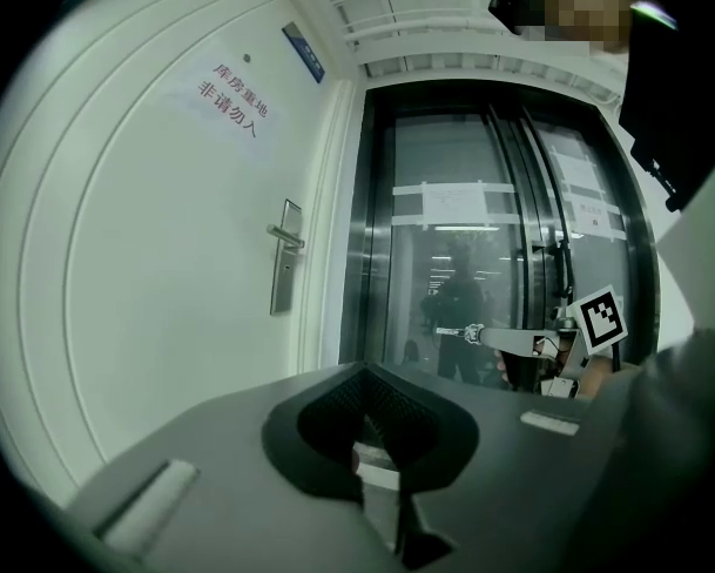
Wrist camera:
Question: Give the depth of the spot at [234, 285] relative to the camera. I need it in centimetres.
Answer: approximately 34.6 cm

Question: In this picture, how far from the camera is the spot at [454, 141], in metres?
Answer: approximately 0.765 m

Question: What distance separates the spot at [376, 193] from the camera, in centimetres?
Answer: approximately 88.5 cm

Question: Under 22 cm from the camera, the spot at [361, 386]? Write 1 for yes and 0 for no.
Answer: 1

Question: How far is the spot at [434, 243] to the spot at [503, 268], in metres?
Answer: approximately 0.344 m

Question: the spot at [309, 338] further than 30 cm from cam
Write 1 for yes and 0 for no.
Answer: 1

